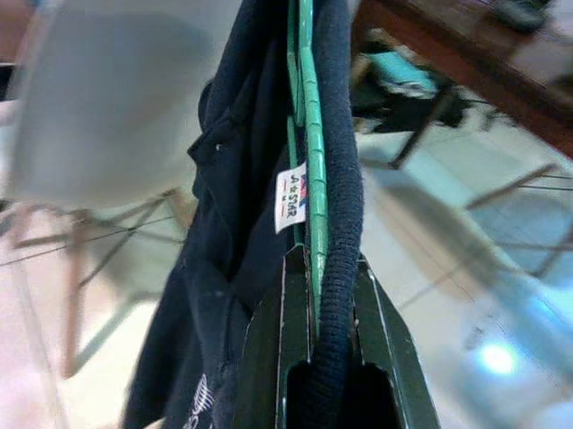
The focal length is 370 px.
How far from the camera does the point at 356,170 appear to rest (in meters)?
0.085

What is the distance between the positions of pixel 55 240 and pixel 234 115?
999 mm

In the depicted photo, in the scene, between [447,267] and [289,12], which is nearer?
[289,12]

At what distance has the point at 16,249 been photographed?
0.929m

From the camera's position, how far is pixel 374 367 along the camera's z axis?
0.063m

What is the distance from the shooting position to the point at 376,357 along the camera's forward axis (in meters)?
0.064

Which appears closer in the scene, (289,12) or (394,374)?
(394,374)

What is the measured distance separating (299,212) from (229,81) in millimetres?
86

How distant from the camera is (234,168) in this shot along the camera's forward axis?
6.53 inches

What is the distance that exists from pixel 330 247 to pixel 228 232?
9.4 cm

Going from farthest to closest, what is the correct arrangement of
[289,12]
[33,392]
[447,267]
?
1. [447,267]
2. [33,392]
3. [289,12]

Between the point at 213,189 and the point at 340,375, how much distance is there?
114 millimetres

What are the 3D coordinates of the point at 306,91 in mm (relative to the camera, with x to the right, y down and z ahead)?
(5, -33, 99)

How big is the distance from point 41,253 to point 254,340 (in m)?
1.068

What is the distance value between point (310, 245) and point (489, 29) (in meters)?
0.983

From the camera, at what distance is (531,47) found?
0.817m

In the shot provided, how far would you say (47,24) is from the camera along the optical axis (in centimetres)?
35.9

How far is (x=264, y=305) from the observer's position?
76 millimetres

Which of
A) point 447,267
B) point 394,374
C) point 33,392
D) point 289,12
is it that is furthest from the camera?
point 447,267

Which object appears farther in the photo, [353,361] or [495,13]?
[495,13]

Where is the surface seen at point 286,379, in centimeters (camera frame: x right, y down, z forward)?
(0.0, 2.8, 6.2)

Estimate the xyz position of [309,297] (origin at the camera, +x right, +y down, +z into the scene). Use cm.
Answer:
(0.5, 1.7, 7.4)

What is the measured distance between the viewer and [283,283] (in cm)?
7.8
